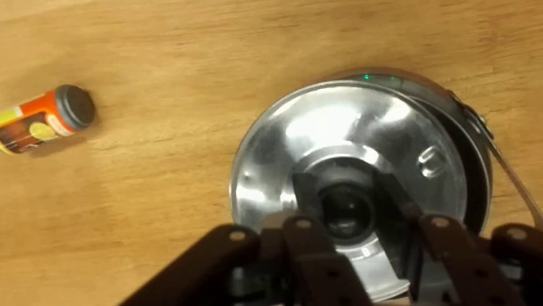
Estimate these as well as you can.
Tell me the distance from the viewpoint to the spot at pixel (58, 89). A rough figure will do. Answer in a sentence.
The depth of the spot at pixel (58, 89) is 0.26 m.
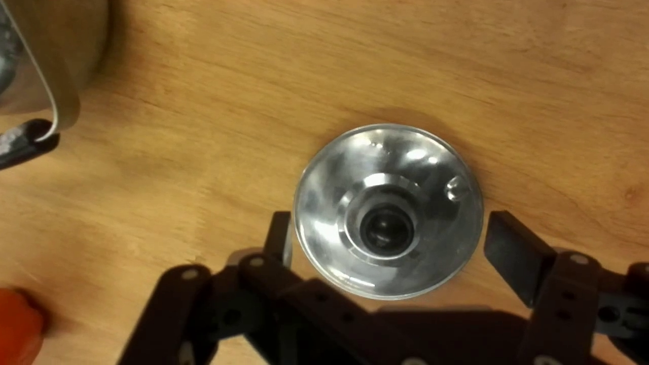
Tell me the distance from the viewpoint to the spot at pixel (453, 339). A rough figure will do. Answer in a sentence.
The depth of the spot at pixel (453, 339) is 0.09 m.
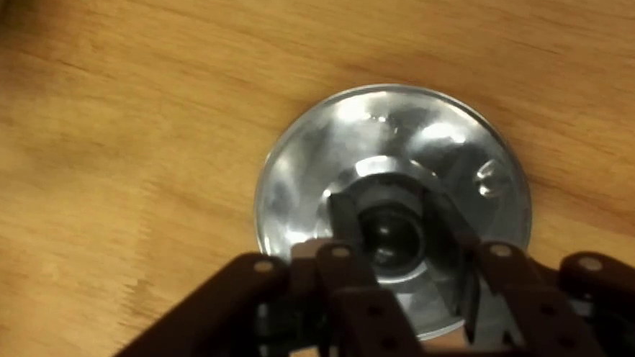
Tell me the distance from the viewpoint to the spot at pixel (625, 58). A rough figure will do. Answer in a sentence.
The depth of the spot at pixel (625, 58) is 0.18 m.
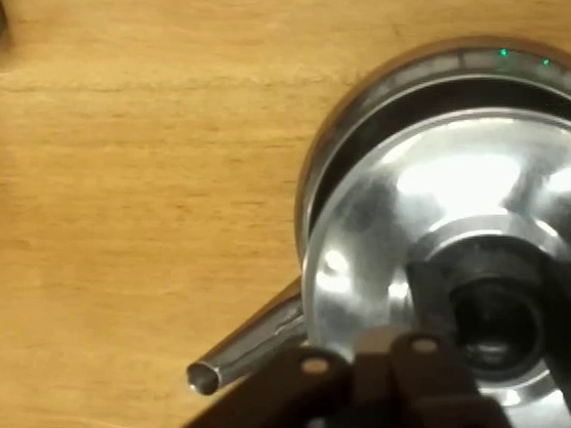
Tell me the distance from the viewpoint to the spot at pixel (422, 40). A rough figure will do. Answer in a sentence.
The depth of the spot at pixel (422, 40) is 0.27 m.
